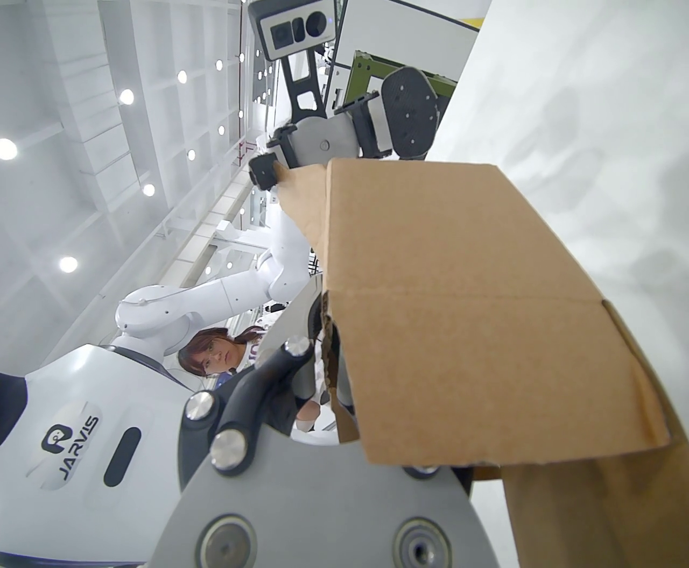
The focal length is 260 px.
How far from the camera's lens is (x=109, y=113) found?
11.691ft

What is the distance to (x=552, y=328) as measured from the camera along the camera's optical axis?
2.47 inches

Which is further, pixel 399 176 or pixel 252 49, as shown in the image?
pixel 252 49

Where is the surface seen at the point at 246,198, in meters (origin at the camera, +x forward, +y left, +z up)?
(6.085, 2.190, 1.687)

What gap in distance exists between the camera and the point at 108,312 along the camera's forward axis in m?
4.000

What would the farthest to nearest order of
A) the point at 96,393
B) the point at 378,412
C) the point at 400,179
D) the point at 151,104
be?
the point at 151,104 → the point at 96,393 → the point at 400,179 → the point at 378,412

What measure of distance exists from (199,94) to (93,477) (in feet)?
20.730

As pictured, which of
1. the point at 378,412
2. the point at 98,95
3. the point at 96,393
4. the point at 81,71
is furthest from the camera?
the point at 98,95

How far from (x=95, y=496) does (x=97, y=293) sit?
16.607 feet

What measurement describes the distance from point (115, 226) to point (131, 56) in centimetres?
254.4

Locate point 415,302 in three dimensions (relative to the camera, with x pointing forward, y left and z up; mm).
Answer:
(65, -20, -8)

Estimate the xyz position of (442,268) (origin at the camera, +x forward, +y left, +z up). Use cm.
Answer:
(7.2, -3.0, 0.0)

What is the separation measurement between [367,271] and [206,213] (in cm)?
651.6

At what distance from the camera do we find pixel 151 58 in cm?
368.9

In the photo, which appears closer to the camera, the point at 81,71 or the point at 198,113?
the point at 81,71

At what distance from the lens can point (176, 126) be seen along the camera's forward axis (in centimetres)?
454.6

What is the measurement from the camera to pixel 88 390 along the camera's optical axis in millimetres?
319

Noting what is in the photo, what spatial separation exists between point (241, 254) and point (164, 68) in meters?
3.443

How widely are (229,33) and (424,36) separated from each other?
19.682 feet

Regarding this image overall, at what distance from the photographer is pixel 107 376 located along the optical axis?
13.64 inches

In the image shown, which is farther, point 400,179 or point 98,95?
point 98,95

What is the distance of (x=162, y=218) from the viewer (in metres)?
4.777

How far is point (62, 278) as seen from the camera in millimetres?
3409
